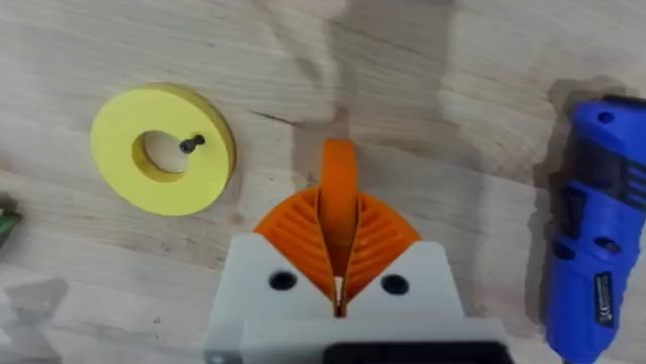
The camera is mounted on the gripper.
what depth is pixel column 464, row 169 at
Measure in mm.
around 254 mm

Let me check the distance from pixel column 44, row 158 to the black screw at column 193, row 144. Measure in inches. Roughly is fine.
around 5 in

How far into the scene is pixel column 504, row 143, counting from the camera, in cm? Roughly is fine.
around 25 cm

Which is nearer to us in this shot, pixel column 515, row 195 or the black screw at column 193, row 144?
the black screw at column 193, row 144

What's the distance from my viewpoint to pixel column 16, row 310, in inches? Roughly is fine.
around 13 in

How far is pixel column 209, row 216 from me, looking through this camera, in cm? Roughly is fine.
around 28 cm

